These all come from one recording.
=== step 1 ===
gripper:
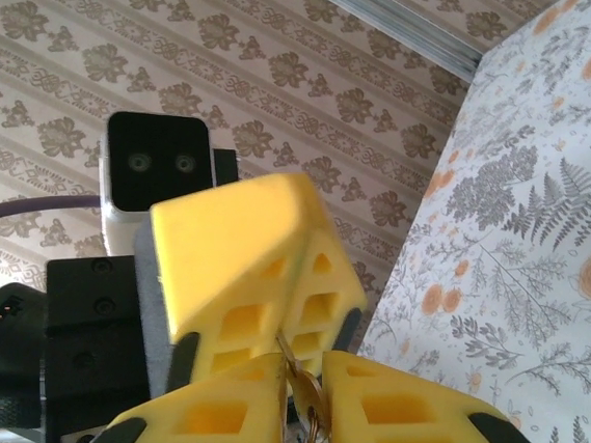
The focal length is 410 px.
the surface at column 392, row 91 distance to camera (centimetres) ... 74.6
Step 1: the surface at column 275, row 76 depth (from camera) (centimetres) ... 71.1
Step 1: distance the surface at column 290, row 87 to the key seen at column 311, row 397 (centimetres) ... 68.5
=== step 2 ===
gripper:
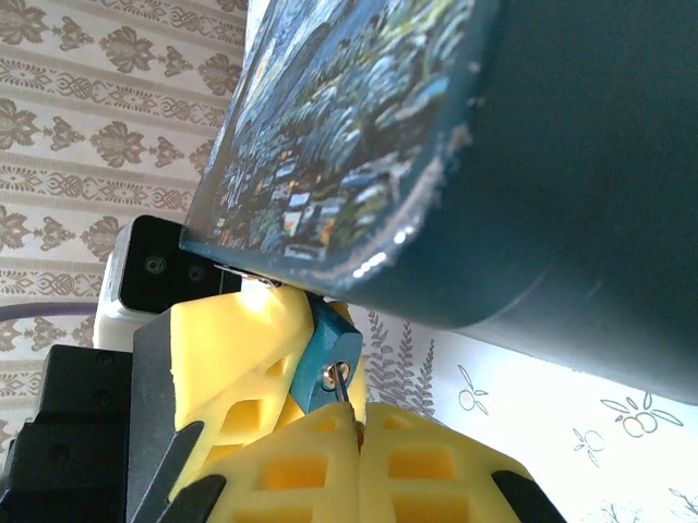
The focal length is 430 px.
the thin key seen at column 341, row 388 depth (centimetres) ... 10.4
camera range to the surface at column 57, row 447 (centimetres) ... 12.3
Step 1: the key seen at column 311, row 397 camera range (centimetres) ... 8.8
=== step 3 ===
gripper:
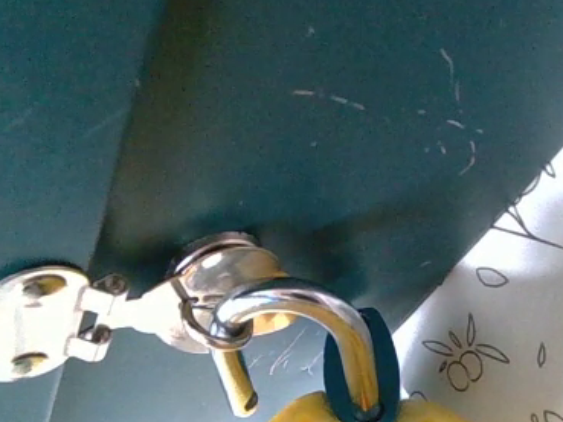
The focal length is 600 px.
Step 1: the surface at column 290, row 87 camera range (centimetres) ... 71.4
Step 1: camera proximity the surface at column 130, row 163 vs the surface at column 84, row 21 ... surface at column 130, row 163
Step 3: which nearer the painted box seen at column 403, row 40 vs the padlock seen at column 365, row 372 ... painted box
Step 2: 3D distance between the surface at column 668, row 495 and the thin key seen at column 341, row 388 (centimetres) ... 8.4
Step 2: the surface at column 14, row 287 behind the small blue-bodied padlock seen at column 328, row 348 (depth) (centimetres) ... 47.6
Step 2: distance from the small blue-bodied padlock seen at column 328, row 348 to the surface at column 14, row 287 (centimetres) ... 66.0
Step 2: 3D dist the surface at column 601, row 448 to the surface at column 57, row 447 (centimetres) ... 15.6
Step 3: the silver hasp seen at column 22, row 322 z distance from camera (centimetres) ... 7.2
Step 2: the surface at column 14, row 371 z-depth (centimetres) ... 57.9
